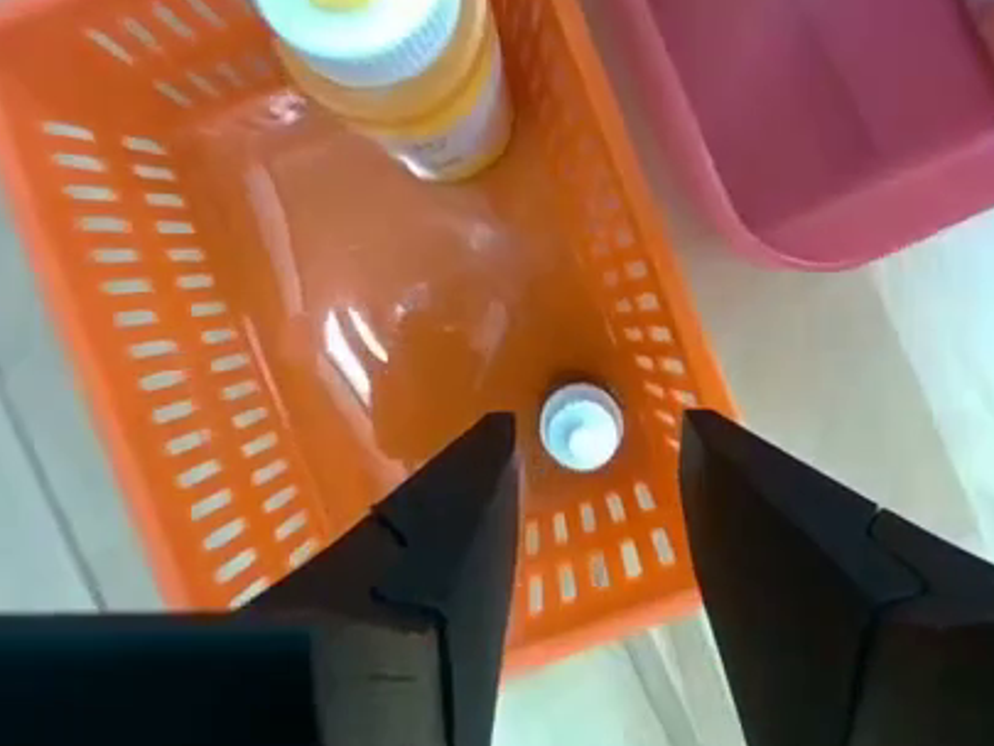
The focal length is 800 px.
**Moving the yellow bottle seen at [369, 8] toward the small white-capped bottle seen at [582, 425]: is that a move to the left or to the right in this view?**
right

**Considering only vertical motion in the image, which direction moves the gripper toward the yellow bottle seen at [369, 8]?**
up

**For the small white-capped bottle seen at [582, 425] to reach the yellow bottle seen at [369, 8], which depth direction relative to the camera is needed: farther or closer?**
closer

